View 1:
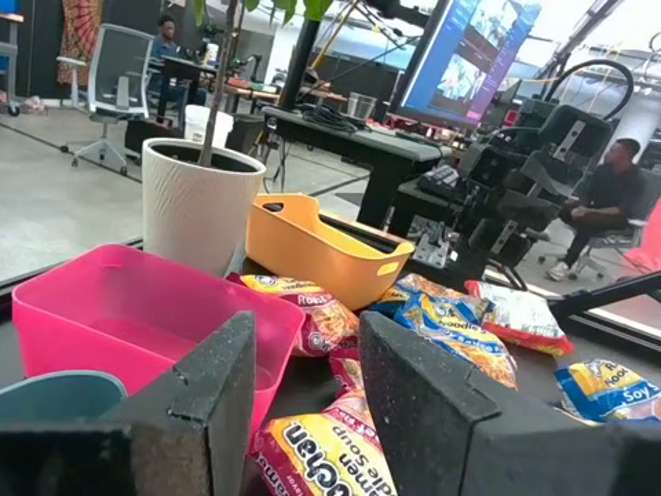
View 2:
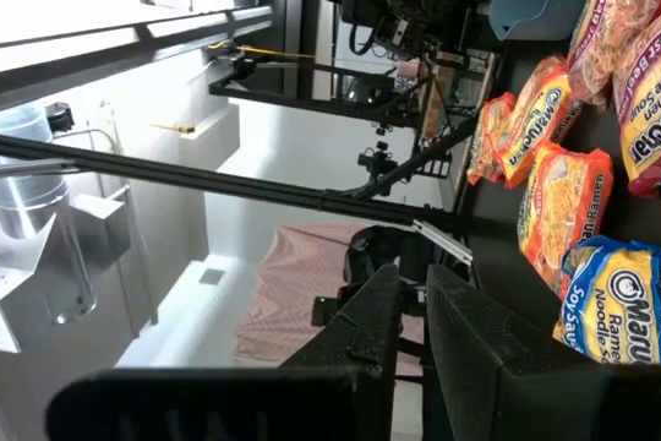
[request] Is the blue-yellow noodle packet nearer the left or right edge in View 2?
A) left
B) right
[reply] B)
